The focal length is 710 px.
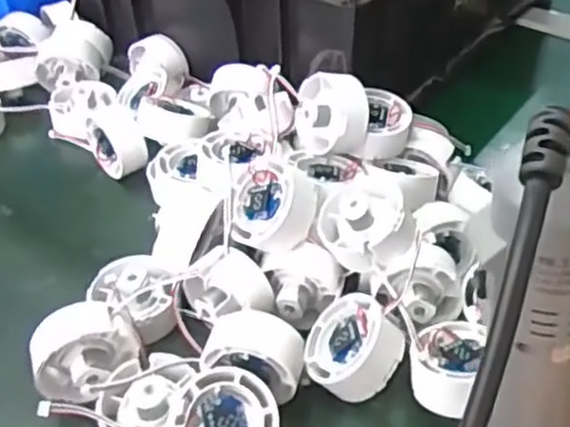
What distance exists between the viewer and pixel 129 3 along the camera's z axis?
0.631 m

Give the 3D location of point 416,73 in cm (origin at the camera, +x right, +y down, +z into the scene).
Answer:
(11.6, -12.3, 60.9)

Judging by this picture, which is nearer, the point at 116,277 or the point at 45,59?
the point at 116,277

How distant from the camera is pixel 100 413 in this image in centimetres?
39.3

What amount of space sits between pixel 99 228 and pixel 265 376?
0.675 ft

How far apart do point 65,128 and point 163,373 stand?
28.8 centimetres

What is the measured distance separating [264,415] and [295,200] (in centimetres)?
11.8

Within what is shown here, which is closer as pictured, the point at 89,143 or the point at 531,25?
the point at 89,143

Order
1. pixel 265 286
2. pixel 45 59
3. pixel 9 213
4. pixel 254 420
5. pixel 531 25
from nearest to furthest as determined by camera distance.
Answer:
1. pixel 254 420
2. pixel 265 286
3. pixel 9 213
4. pixel 45 59
5. pixel 531 25

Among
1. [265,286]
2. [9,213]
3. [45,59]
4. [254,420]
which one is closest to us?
[254,420]

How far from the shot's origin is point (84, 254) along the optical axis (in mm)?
516

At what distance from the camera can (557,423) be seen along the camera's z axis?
23.3 cm

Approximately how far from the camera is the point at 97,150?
0.570 metres

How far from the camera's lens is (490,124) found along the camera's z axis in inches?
31.94

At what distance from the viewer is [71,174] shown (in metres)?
0.587

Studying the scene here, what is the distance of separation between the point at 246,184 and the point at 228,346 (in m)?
0.100

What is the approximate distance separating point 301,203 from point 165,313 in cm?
11.0

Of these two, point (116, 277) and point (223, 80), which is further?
point (223, 80)

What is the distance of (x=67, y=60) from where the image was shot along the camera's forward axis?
0.634 meters

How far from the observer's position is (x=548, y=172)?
5.69 inches

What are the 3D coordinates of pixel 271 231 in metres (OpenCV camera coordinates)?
(-0.007, 0.010, 0.418)

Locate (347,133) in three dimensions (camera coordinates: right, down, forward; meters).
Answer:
(0.041, -0.053, 0.461)

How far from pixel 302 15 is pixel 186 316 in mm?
241
